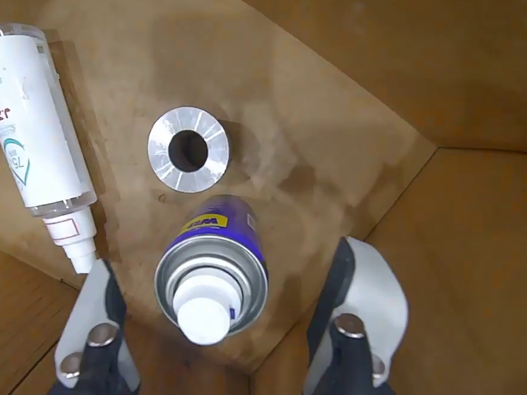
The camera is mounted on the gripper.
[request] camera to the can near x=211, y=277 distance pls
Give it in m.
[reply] ~0.102 metres.
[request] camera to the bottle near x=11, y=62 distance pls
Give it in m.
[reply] ~0.139 metres.
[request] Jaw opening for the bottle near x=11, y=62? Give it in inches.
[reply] ~1.5 inches.
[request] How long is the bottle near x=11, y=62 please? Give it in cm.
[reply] ~14.2 centimetres.
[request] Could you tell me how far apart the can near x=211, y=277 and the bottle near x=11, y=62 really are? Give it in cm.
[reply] ~15.2 centimetres.
